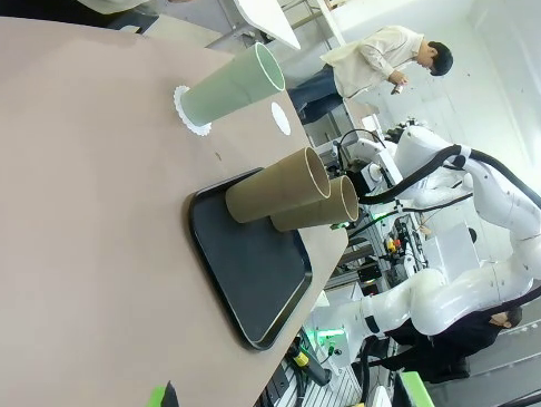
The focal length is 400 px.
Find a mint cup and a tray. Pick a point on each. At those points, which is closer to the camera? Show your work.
Mint cup: pixel (251, 78), depth ~ 57.7 cm
Tray: pixel (256, 264), depth ~ 69.0 cm
Comparison: 57.7 < 69.0
Closer: mint cup
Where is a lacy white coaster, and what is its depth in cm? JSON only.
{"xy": [202, 131], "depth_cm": 66.4}
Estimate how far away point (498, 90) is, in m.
4.508
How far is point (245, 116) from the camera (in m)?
0.852
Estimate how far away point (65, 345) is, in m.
0.331
